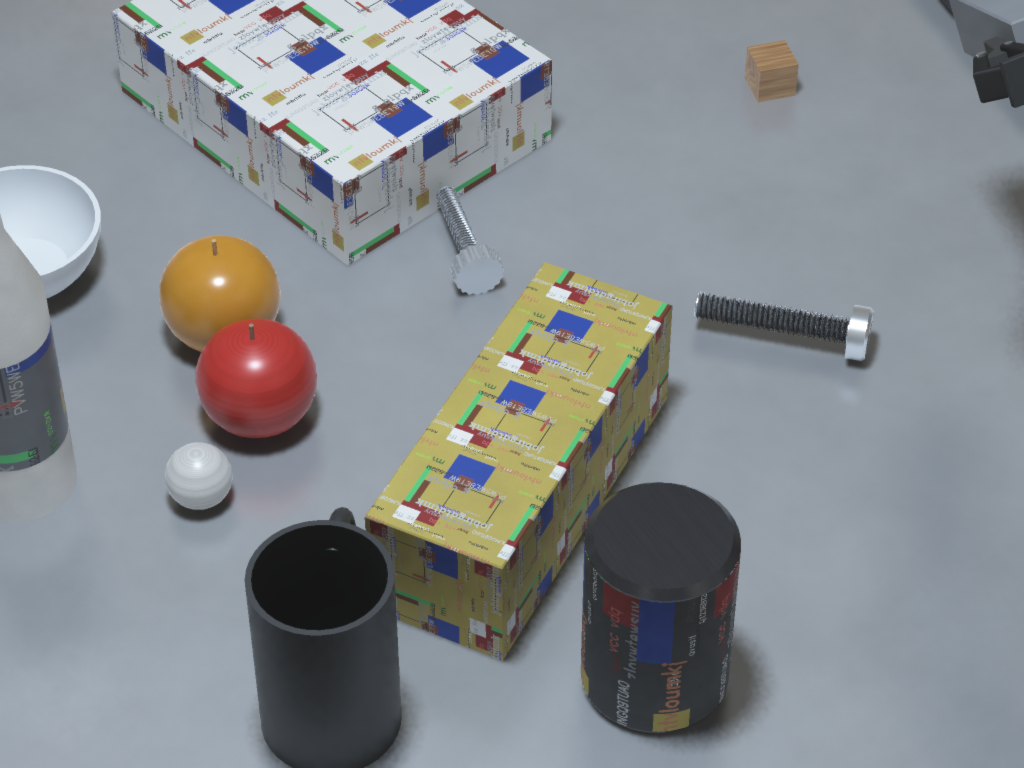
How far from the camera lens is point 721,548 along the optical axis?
4.084 feet

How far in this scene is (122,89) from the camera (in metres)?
1.643

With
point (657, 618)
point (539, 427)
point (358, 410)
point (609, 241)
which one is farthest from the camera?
point (609, 241)

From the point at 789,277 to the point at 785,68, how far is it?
0.162m

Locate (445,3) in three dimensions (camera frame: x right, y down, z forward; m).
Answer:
(-0.040, -0.230, 1.604)

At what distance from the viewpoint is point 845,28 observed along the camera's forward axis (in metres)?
1.689

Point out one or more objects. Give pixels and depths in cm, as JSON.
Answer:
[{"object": "ball", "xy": [198, 476], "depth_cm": 138.3}, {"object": "box", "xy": [339, 102], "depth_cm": 154.0}]

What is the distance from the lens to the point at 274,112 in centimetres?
153.4

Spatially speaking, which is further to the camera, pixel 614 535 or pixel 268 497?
pixel 268 497

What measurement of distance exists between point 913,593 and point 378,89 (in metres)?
0.438

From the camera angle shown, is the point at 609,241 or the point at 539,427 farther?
the point at 609,241

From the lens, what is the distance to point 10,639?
134.7 centimetres

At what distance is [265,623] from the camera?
121.9 cm

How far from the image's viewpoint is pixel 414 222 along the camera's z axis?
1.560 meters

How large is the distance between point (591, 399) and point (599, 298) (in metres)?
0.074

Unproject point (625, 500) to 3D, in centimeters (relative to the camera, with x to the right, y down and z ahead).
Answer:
(5.4, 5.6, 126.6)

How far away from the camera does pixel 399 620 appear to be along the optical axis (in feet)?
4.444

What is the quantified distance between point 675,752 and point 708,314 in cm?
29.2
